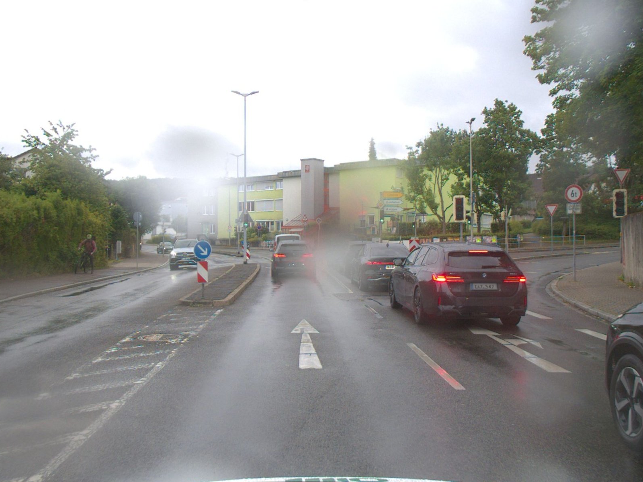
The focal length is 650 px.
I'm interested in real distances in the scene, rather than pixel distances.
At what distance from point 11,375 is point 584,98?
18.5 m

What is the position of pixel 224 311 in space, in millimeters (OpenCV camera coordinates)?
(-2021, 1401, 13436)

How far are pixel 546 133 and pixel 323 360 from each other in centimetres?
6480

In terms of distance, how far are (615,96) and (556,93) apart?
2862 mm

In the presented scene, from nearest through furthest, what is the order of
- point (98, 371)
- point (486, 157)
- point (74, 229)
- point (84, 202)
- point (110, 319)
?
point (98, 371)
point (110, 319)
point (74, 229)
point (84, 202)
point (486, 157)

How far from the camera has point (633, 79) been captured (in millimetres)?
16395

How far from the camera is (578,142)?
924 inches

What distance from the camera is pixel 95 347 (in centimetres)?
919

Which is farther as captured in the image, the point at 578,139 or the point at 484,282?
the point at 578,139

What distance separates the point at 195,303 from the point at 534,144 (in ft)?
195

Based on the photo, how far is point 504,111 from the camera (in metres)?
68.9

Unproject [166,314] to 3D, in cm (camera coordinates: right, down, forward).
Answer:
(-315, 142, 1309)

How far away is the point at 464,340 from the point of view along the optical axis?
11230 mm

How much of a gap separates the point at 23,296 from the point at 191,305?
6.41 m

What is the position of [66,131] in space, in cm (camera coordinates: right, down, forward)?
(-2234, -916, 5623)

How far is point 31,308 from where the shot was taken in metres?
15.3

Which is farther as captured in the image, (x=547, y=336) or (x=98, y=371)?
(x=547, y=336)

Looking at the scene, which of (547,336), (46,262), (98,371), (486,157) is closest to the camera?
(98,371)

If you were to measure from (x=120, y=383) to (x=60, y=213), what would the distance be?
80.7 feet

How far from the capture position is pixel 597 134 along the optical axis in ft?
78.5

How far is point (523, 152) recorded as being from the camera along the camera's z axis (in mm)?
65899

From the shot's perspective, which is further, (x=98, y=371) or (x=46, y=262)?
(x=46, y=262)

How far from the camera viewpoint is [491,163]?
66512 mm
